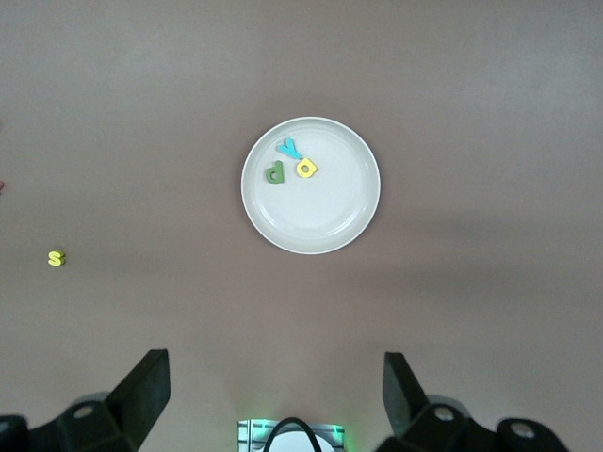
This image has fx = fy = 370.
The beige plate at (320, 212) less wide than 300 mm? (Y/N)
Y.
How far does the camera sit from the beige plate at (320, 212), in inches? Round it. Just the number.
22
